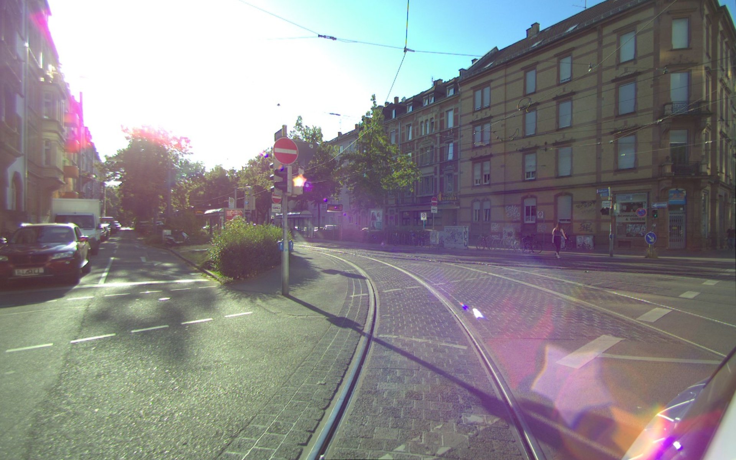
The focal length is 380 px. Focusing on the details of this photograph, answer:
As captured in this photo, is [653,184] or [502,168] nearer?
[653,184]

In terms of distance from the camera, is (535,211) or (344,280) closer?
(344,280)

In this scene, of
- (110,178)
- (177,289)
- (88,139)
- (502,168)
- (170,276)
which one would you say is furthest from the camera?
(88,139)

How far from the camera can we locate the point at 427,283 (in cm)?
933

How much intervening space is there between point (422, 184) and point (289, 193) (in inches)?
651

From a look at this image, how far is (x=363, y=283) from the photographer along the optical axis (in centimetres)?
930

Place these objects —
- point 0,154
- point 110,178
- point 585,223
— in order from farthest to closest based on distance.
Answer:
point 110,178 > point 585,223 > point 0,154

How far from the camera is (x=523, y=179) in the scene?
34.4 m

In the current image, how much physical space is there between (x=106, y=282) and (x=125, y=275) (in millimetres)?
1558

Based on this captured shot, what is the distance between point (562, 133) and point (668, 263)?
19.1 m

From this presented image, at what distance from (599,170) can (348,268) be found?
24.9 meters

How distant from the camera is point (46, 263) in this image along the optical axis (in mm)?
9891

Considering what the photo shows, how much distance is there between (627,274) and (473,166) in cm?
2919

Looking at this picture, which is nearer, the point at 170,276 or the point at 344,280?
the point at 344,280

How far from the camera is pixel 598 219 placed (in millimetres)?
29009

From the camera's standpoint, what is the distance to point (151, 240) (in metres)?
30.8

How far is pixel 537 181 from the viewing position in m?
33.3

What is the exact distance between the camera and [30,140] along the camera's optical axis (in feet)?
94.0

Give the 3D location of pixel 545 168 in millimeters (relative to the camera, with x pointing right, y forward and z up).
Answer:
(15639, 32619, 4695)

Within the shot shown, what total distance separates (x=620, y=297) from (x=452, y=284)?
341 centimetres

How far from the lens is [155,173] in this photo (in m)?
46.5

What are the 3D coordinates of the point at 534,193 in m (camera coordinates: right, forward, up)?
(15.15, 33.66, 2.72)

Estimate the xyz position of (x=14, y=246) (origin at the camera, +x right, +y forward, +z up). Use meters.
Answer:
(-9.19, 10.04, -0.53)
